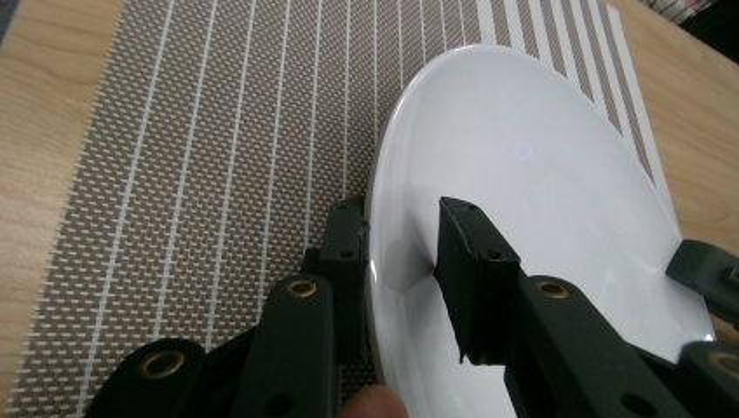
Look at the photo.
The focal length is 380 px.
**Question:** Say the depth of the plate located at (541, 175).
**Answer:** I'd say 18.0 centimetres.

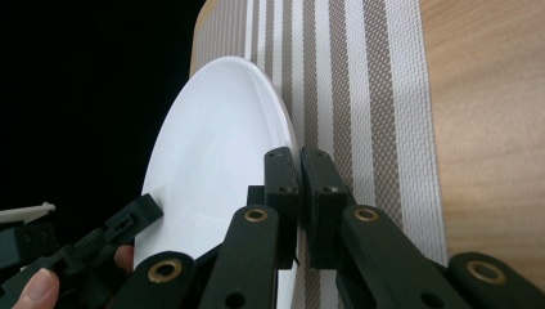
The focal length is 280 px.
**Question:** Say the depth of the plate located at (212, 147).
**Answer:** I'd say 20.8 centimetres.

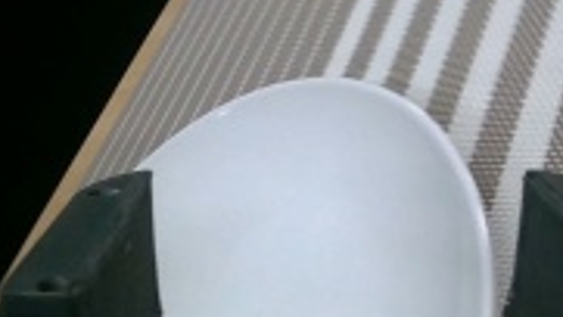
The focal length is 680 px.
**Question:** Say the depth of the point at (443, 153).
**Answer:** I'd say 18.6 centimetres.

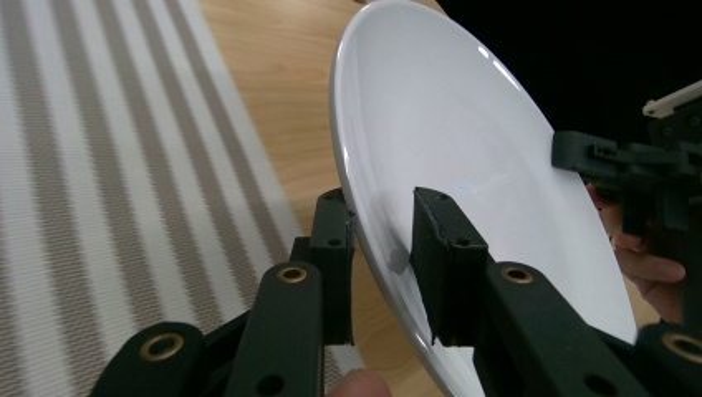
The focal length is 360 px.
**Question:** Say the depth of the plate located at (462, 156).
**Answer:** I'd say 20.1 centimetres.

